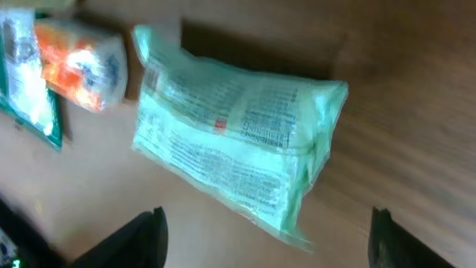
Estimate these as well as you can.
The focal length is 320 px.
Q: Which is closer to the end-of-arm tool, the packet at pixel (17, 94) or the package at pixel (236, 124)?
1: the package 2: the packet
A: 1
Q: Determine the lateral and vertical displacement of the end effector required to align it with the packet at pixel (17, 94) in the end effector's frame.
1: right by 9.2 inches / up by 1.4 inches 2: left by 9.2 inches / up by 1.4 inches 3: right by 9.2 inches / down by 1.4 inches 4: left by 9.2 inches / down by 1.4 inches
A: 4
